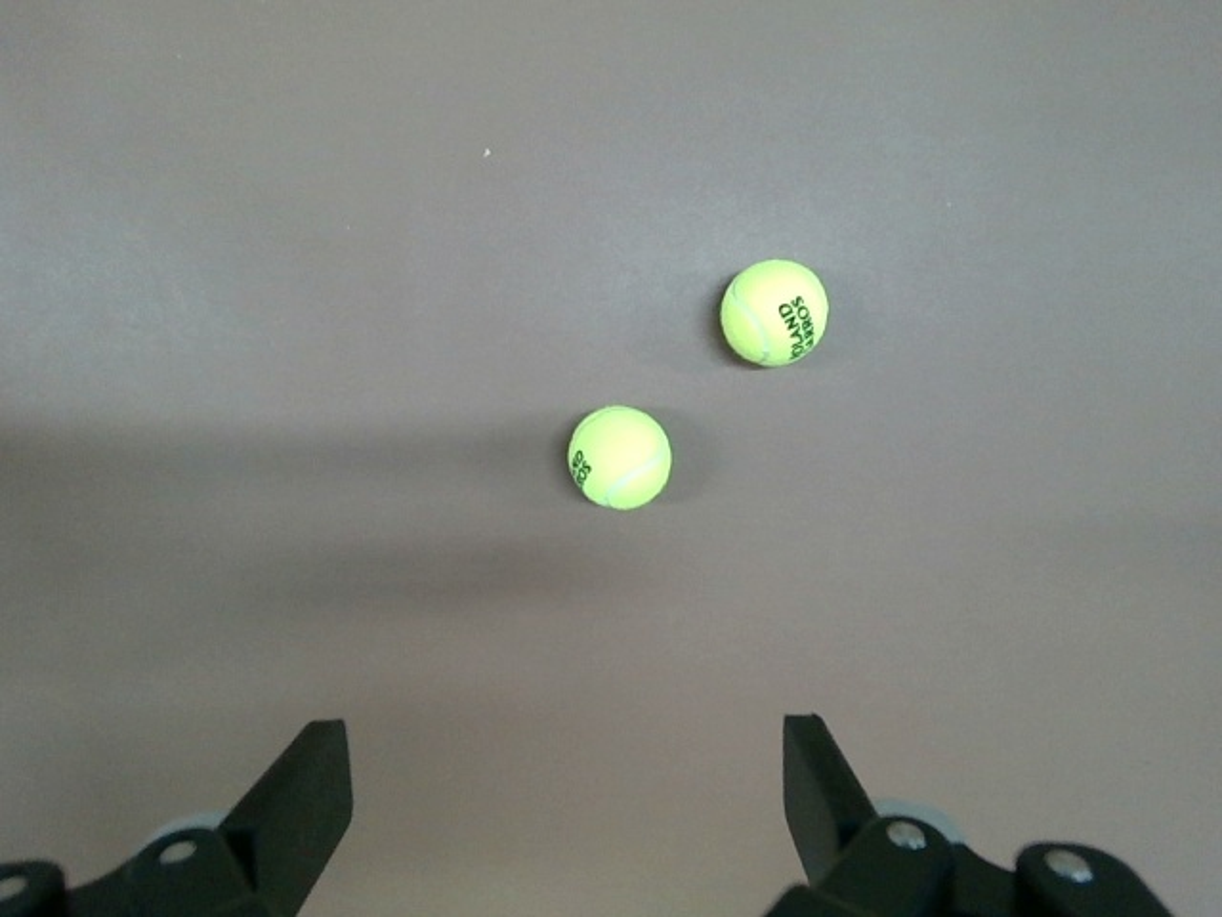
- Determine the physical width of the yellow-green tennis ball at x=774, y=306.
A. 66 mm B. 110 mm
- A
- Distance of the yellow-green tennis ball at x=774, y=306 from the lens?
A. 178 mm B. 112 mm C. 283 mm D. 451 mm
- D
